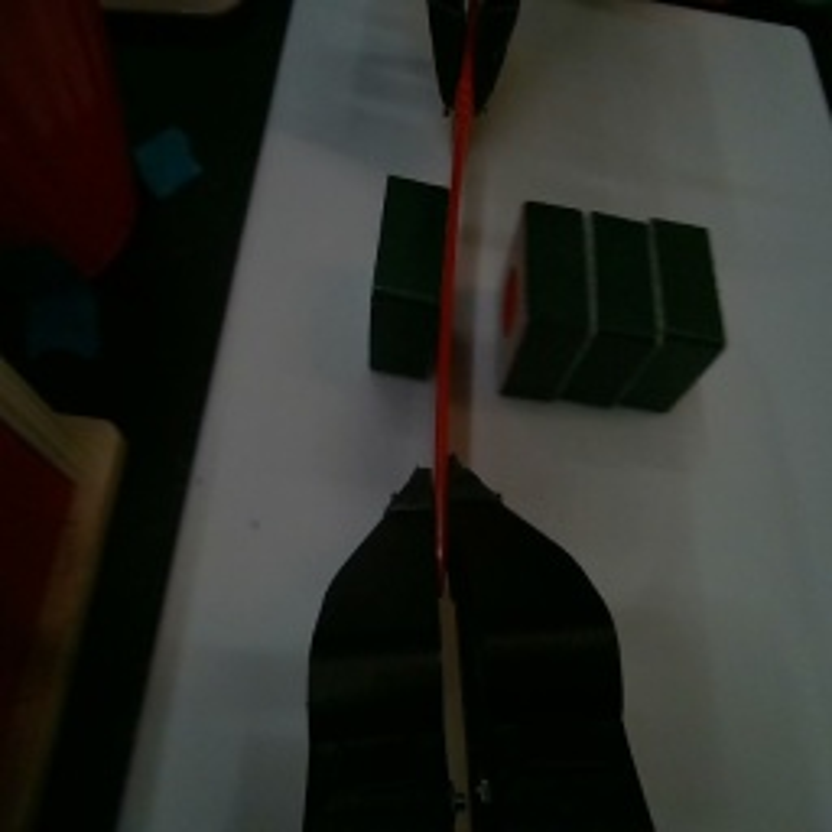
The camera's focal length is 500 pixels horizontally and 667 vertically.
Looking at the picture, what's the actual width of the block near [411, 242]? In m, please. Roughly is fine. Digits only. 0.02
How far is the white cutting board near [703, 528] to the block near [411, 242]? In m, please. Roughly is fine. Digits only. 0.11
i need the depth for the white cutting board near [703, 528]
In m, please. Roughly is fine. Digits only. 0.15
